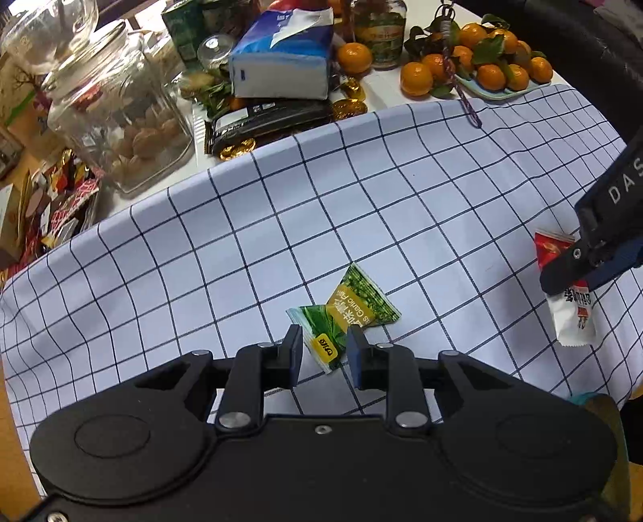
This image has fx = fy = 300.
Which has more distance from the camera: the spot at (494, 271) or the spot at (534, 433)? Reply in plain English. In this photo, of the spot at (534, 433) and the spot at (494, 271), the more distant one is the spot at (494, 271).
For the spot at (338, 204) and the spot at (293, 405), how much farther from the camera is the first? [centimetres] Reply in plain English. Subtracting the depth of the spot at (293, 405) from that of the spot at (338, 204) gives 5.9 centimeters.
Distance of the spot at (569, 308) from the lens? [centimetres] Reply in plain English. Relative to the camera, the spot at (569, 308) sits at a depth of 12.3 centimeters.
Distance of the spot at (569, 360) from the lens? [centimetres] Reply in plain English. Along the camera's viewing axis, the spot at (569, 360) is 17.9 centimeters out.
Give an estimate of the distance between the spot at (534, 433) and the spot at (569, 360). [centimetres] Reply in plain English. A string stretched from the spot at (534, 433) to the spot at (569, 360) would measure 21.5 centimeters.
